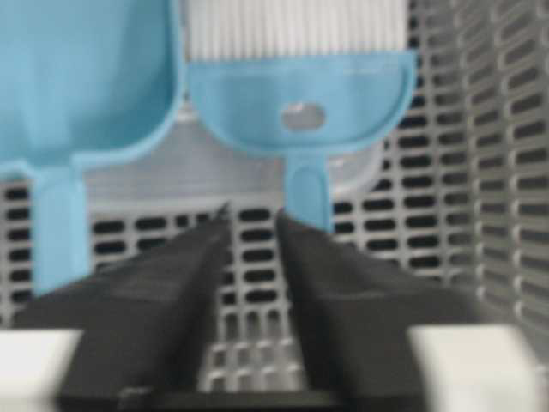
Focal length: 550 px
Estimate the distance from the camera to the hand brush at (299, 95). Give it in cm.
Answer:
31.8 cm
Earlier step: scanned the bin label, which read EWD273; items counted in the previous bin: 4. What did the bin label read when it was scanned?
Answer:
EWD273
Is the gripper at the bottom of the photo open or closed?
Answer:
The gripper is open, with a gap between its fingers.
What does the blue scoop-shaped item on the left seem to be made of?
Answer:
It seems to be made of plastic.
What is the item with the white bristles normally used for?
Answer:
Sweeping up dust and crumbs
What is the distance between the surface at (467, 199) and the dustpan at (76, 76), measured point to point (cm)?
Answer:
26.7 cm
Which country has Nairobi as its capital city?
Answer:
Kenya
